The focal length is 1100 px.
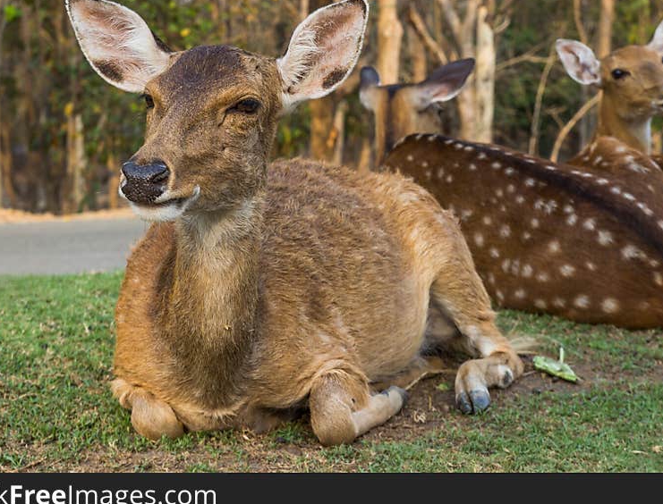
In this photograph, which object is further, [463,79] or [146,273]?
[463,79]

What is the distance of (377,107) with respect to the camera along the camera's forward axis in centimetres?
866

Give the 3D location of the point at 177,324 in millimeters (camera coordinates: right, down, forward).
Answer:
(-549, 260, 3941)

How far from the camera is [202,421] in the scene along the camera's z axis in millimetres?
4019

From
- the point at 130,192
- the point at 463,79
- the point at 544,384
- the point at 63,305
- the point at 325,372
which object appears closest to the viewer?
the point at 130,192

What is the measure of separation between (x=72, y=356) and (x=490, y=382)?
6.18ft

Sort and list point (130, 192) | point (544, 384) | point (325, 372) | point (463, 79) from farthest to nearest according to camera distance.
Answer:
1. point (463, 79)
2. point (544, 384)
3. point (325, 372)
4. point (130, 192)

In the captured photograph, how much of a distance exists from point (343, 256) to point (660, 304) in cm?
214

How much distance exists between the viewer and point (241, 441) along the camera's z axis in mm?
4048

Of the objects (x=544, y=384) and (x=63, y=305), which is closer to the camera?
(x=544, y=384)

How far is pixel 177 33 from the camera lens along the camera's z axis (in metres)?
15.9

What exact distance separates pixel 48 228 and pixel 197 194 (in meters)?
7.36

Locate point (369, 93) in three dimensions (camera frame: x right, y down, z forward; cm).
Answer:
(30, -125, 871)

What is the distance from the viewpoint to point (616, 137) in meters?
8.59

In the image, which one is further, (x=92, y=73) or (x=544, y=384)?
(x=92, y=73)

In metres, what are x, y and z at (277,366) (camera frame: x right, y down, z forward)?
(-0.20, 0.42, 4.06)

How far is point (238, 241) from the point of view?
3.82 m

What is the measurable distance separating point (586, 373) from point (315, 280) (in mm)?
1541

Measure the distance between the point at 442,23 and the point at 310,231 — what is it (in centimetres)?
1612

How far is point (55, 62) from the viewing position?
16.1m

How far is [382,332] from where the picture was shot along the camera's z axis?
4.72 metres
